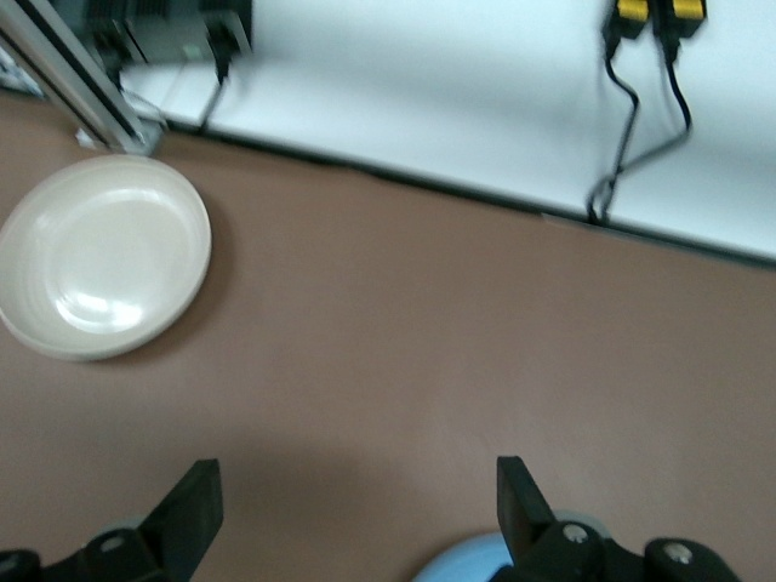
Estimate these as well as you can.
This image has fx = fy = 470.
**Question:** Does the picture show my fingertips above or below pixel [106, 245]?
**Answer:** below

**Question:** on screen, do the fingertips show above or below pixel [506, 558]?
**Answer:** above

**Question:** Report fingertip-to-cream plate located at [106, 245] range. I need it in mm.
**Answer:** 406

